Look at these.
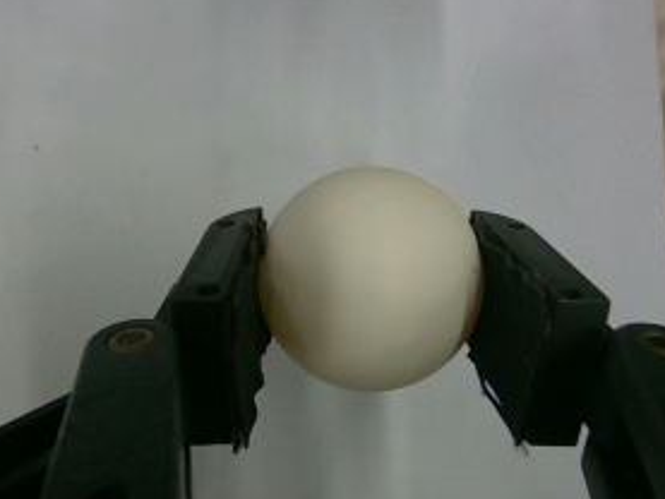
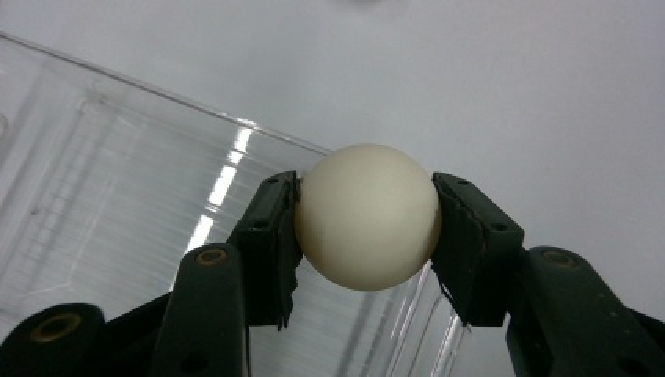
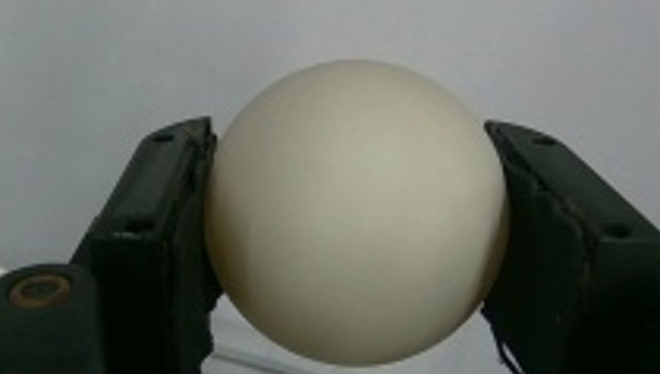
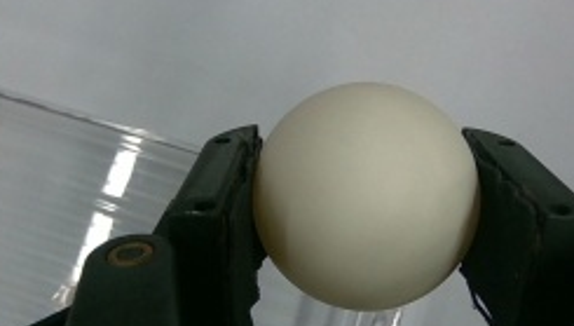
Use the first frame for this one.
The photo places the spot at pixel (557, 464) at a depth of 160 mm.
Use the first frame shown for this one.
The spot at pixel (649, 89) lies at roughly 163 mm from the camera.
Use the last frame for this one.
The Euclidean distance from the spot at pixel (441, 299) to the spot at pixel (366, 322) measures 38 mm.
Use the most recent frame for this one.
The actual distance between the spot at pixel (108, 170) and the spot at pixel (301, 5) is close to 125 mm.
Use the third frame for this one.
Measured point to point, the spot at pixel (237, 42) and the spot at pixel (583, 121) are 126 mm apart.
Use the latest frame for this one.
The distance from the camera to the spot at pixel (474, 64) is 251 mm.
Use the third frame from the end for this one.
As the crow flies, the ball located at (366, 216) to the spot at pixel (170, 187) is 182 mm.
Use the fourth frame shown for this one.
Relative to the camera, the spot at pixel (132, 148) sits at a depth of 252 mm.
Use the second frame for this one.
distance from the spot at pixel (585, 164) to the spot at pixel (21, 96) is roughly 372 mm
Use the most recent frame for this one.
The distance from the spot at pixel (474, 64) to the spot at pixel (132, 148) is 175 mm.
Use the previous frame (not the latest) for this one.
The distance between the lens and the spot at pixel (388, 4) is 244 mm.
